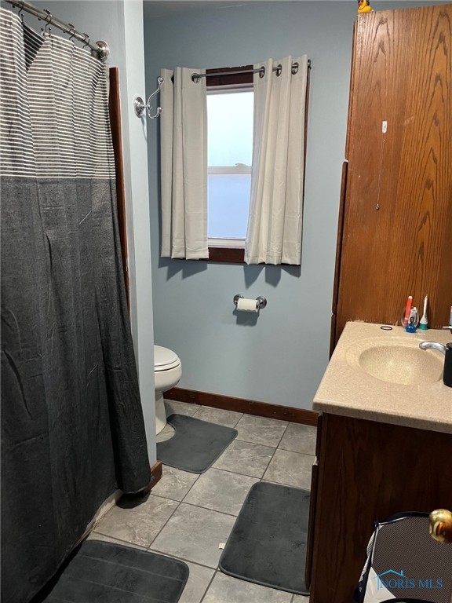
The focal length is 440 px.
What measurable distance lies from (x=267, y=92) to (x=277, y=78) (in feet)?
0.28

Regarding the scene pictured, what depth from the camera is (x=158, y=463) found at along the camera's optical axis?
221cm

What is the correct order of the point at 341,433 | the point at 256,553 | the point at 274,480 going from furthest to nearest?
the point at 274,480 > the point at 256,553 > the point at 341,433

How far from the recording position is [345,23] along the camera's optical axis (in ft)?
7.44

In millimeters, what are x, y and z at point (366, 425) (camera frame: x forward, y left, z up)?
(1167, -375, -331)

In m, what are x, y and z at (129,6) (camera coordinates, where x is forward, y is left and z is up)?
(1.68, 0.37, 1.14)

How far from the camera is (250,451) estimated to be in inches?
98.0

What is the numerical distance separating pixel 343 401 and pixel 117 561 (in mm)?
1202

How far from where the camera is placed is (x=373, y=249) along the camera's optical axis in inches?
67.0

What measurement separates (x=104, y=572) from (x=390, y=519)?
3.80 ft

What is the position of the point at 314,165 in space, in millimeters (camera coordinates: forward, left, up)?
(2451, -497, 766)

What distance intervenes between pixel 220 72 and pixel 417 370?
1.96 m

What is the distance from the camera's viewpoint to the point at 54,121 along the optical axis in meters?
1.43

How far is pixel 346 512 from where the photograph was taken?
4.08ft

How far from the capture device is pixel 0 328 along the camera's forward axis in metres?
1.28

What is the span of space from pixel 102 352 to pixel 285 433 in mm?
1388

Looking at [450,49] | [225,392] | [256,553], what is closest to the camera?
[450,49]

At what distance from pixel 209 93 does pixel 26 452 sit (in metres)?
2.20

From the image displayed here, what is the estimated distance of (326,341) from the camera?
8.59ft

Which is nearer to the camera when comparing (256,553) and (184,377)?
(256,553)

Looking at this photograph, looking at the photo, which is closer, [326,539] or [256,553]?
[326,539]

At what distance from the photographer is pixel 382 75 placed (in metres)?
1.58
